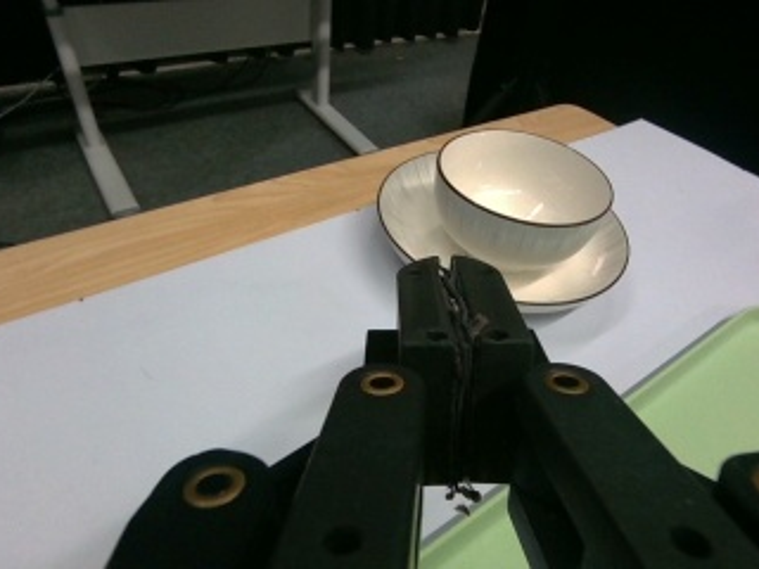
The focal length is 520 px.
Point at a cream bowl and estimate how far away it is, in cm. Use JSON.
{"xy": [522, 195], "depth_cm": 38.0}
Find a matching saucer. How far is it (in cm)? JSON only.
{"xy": [553, 290], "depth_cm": 34.2}
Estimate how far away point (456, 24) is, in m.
2.626
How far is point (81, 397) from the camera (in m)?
0.262
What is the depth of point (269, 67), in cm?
215.6
